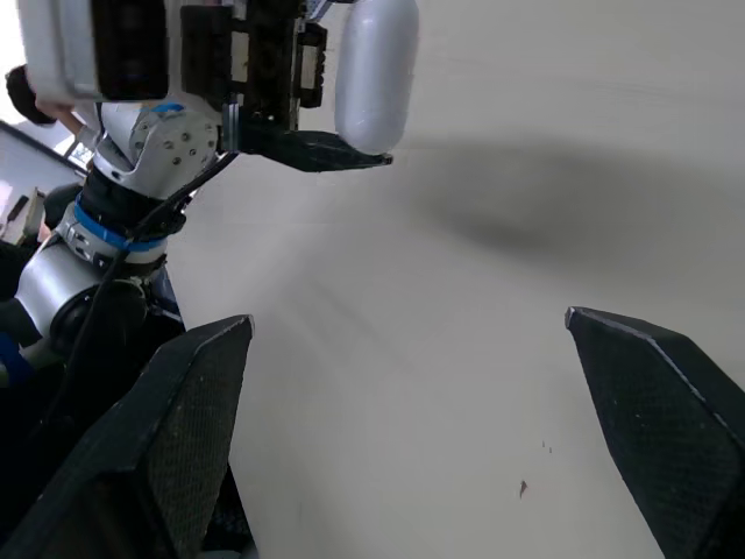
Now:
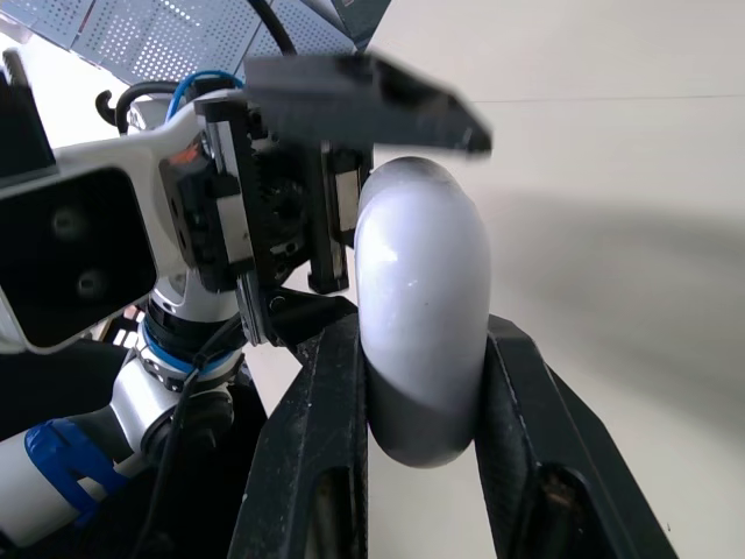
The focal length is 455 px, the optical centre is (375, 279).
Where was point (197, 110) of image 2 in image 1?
out of view
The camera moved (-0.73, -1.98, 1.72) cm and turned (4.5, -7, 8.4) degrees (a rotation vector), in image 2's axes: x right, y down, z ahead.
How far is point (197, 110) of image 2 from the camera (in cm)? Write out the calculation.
Same point in image 1: out of view, so can't triangulate
Depth by eye: about 12.5 cm
